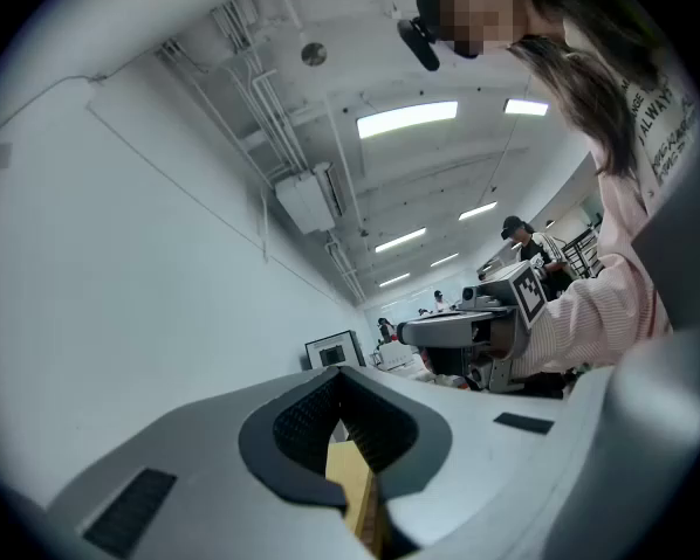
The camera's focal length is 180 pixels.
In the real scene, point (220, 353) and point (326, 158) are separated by 244 cm, point to point.
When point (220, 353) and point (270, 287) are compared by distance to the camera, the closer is point (220, 353).
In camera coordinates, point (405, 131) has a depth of 207 cm.
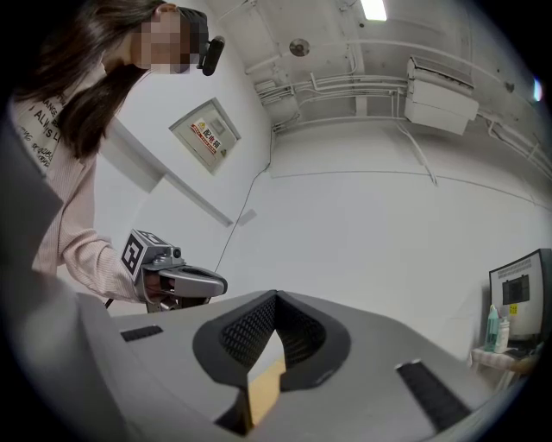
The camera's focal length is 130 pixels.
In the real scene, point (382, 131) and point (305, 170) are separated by 110 cm, point to point.
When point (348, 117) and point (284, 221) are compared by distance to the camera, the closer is point (284, 221).
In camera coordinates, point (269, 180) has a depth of 128 cm.
